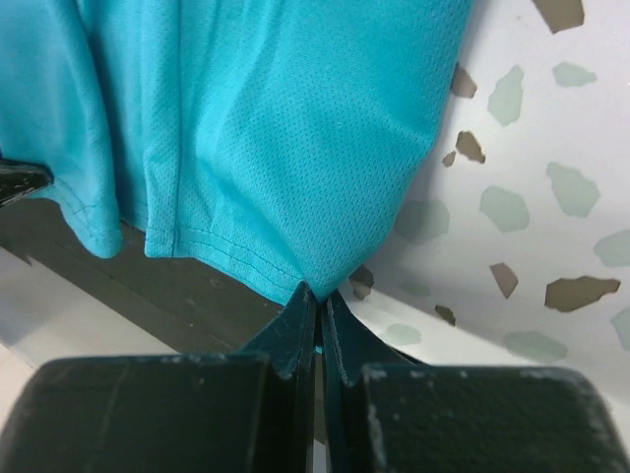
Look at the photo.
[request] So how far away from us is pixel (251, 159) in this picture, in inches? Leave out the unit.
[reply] 5.1
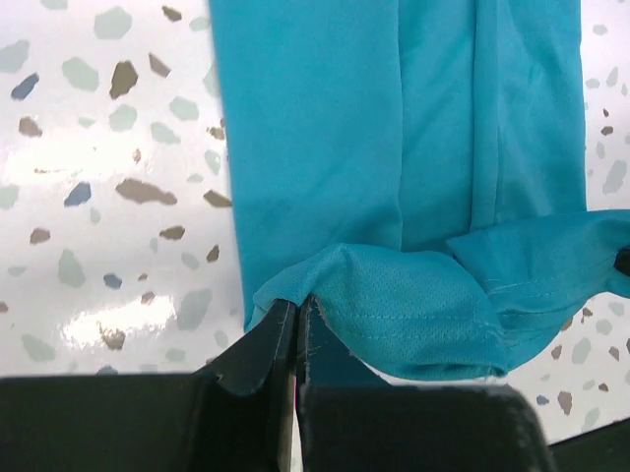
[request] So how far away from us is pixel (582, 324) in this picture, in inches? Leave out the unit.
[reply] 11.2
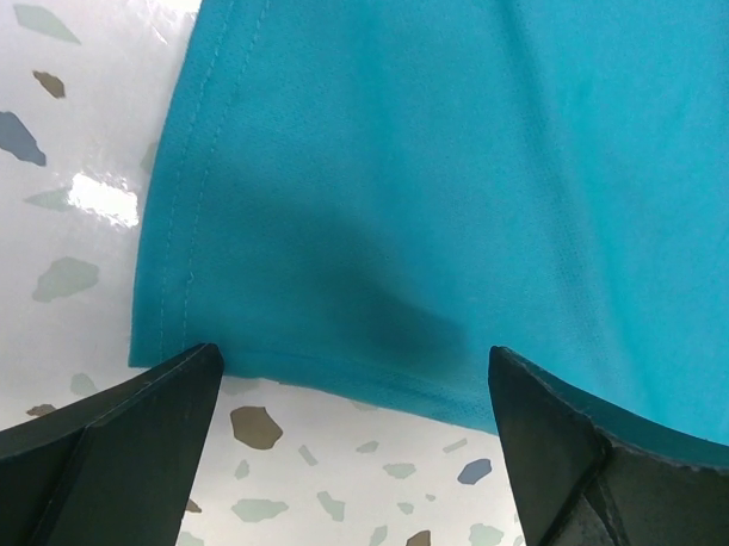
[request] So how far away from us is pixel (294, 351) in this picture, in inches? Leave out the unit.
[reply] 6.4
